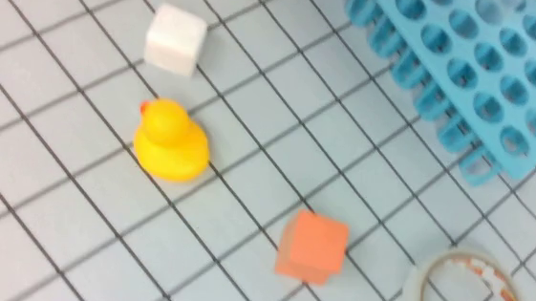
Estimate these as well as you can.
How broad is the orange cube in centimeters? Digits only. 4
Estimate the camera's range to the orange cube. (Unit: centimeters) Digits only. 37
